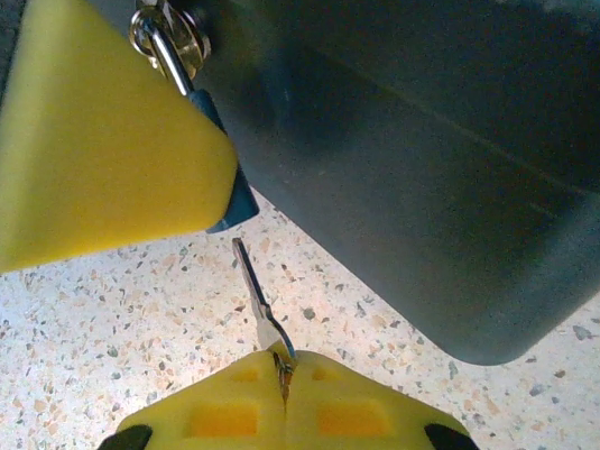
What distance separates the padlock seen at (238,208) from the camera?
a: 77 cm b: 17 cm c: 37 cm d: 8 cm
d
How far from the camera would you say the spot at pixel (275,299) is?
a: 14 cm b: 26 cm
a
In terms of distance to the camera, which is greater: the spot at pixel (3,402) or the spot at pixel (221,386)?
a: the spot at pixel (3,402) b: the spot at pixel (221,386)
a
